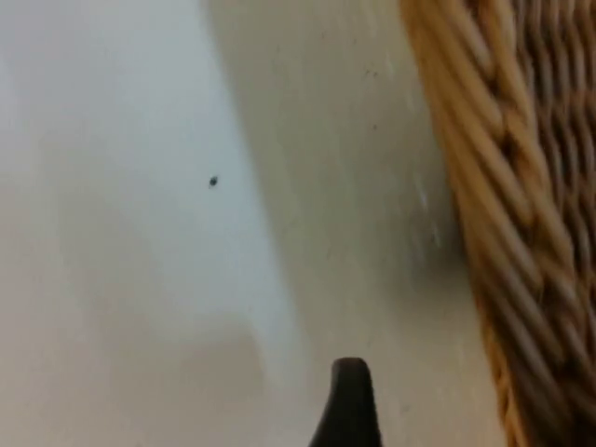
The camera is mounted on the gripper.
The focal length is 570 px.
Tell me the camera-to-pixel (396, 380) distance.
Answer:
about 16.1 cm
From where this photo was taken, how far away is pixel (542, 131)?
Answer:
about 15.2 cm
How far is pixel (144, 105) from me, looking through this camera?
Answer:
about 14.8 cm
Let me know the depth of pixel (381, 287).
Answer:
about 15.9 cm
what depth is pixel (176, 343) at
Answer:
about 15.0 cm
